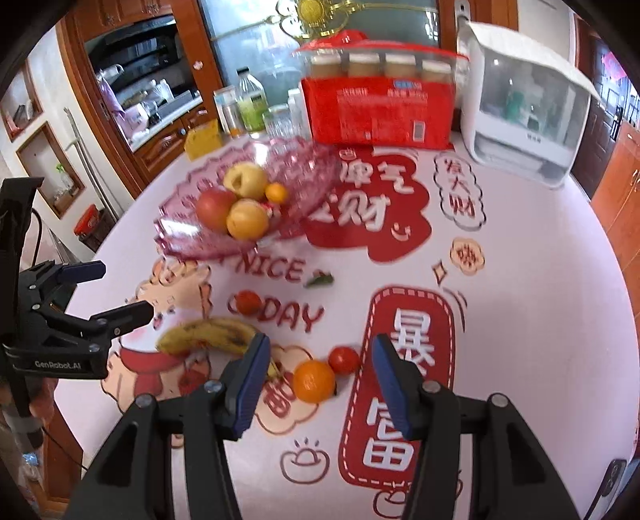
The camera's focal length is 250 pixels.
> Estimate depth: the small mandarin at (x=277, y=193). (in inches)
roughly 13.5 inches
> How much farther from the viewer is the yellow apple at (x=245, y=180) than point (x=238, y=252), in inches?
roughly 4.0 inches
> Say the depth of the small tomato at (x=344, y=360). (in inches)
roughly 8.1 inches
